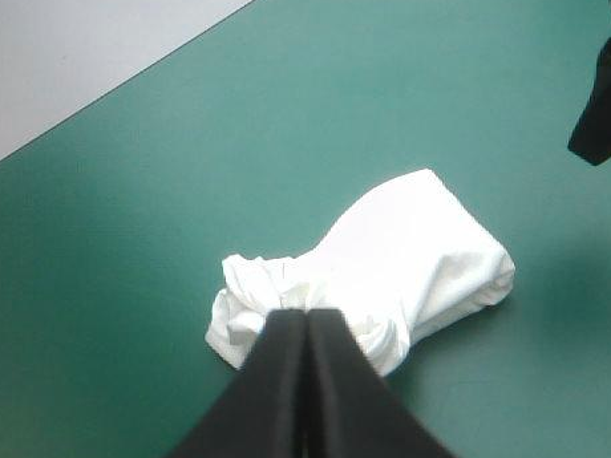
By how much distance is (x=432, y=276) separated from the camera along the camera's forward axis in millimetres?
465

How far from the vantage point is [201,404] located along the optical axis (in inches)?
20.28

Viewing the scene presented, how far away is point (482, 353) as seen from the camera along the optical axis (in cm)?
48.8

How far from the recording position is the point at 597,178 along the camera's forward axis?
534 millimetres

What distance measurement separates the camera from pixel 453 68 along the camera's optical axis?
0.62 meters

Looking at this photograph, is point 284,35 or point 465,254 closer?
point 465,254

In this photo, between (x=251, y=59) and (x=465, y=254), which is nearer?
(x=465, y=254)

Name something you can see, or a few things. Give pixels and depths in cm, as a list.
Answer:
- T-shirt (404, 256): 47.4 cm

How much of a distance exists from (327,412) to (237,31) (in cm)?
66.5

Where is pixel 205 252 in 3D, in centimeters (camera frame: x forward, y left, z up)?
(57.7, 8.8, -2.1)

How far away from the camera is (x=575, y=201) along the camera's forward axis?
20.80 inches

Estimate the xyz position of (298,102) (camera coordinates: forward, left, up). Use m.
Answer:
(0.635, 0.007, 0.124)

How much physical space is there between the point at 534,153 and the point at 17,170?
498 millimetres

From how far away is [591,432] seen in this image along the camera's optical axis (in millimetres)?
451

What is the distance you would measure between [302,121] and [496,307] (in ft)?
0.82

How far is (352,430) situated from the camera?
0.08 metres

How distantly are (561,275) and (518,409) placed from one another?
10.7cm
